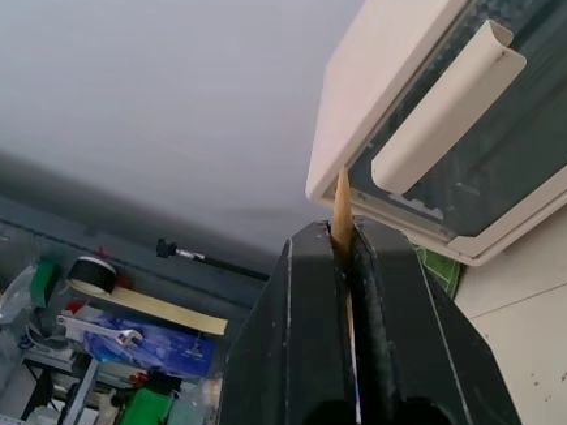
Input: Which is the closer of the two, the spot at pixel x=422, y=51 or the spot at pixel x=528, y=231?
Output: the spot at pixel x=422, y=51
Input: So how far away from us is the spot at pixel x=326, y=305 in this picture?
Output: 6.8 centimeters
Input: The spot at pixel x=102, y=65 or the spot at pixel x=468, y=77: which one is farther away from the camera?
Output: the spot at pixel x=102, y=65
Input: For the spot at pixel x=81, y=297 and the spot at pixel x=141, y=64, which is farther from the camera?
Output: the spot at pixel x=81, y=297
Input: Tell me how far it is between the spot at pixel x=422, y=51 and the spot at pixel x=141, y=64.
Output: 65.2 centimeters
